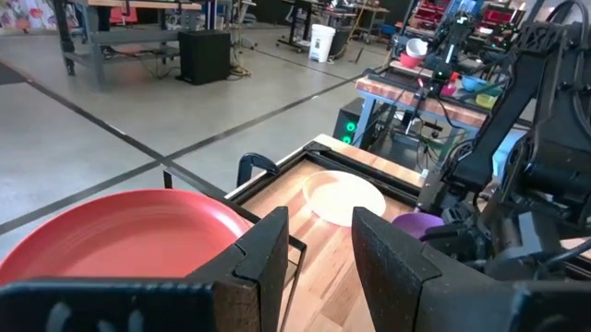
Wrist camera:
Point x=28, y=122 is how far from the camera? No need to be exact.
About 231 cm

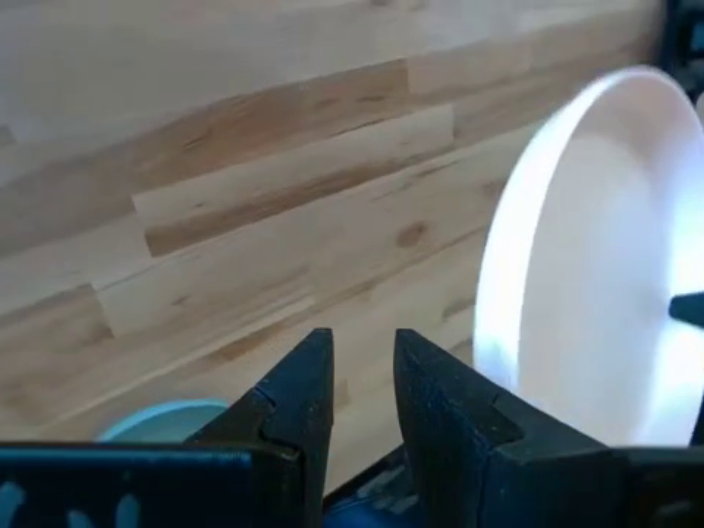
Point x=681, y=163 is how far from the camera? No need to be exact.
About 23 cm

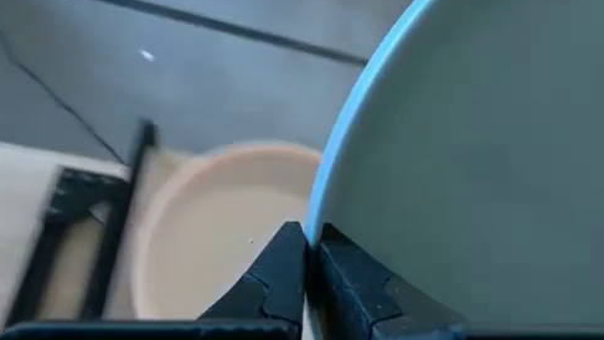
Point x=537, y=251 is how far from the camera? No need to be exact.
About 15 cm

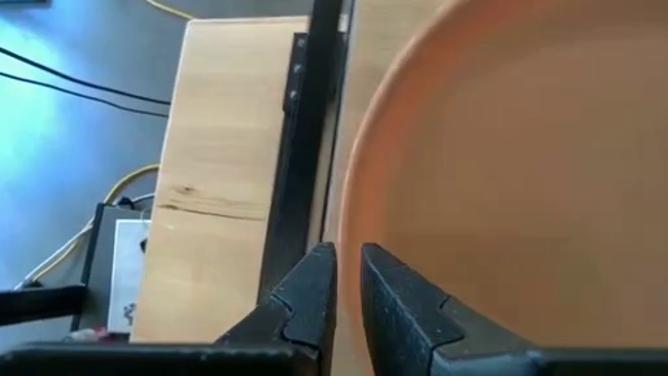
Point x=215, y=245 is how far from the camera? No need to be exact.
About 33 cm

